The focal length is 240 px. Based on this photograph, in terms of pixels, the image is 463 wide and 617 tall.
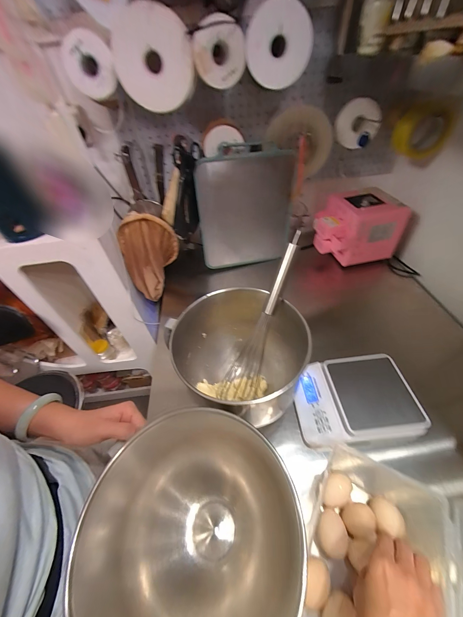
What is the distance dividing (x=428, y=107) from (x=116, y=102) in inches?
31.06

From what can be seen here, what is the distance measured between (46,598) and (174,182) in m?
0.78

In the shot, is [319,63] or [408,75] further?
[319,63]

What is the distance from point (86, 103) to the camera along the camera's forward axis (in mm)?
670

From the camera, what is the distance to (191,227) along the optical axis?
776mm

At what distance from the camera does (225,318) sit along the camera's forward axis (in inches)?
22.32

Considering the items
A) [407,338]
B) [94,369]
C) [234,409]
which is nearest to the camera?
[234,409]

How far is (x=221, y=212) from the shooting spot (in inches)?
29.59

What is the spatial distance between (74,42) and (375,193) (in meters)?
0.85

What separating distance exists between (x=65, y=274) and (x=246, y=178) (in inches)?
33.17

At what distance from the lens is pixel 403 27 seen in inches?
16.79

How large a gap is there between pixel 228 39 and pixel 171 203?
389mm

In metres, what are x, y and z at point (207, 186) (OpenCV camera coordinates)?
(-0.067, -0.346, 0.675)

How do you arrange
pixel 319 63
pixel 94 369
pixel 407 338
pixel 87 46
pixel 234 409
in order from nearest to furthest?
1. pixel 234 409
2. pixel 87 46
3. pixel 319 63
4. pixel 407 338
5. pixel 94 369

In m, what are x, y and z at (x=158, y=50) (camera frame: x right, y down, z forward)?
(-0.149, -0.531, 0.480)

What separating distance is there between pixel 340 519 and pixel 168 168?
0.97 metres

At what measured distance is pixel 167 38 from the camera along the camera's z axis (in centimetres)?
46.6

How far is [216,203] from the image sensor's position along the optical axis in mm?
724

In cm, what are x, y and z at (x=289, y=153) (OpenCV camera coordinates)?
(15.5, -41.1, 62.7)

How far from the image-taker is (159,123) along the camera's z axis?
729 millimetres

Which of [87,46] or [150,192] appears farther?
[150,192]

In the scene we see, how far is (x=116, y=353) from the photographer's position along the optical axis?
1.23 metres

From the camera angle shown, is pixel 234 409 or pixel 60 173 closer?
pixel 234 409
